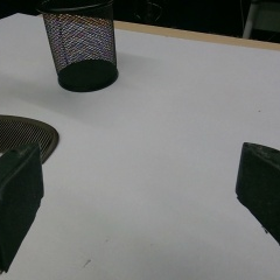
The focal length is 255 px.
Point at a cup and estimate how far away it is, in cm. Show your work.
Location: (83, 43)
Opposite edges: (50, 47), (114, 43)
Span in the image = √((114 − 50)² + (47 − 43)²) = 64 px
True span ≈ 7.6 cm
Distance from the camera = focal length × true span / span in the image = 255 × 7.6 / 64 = 30.3 cm
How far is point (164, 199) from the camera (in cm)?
19.5
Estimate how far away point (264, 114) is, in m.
0.262
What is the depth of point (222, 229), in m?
0.174
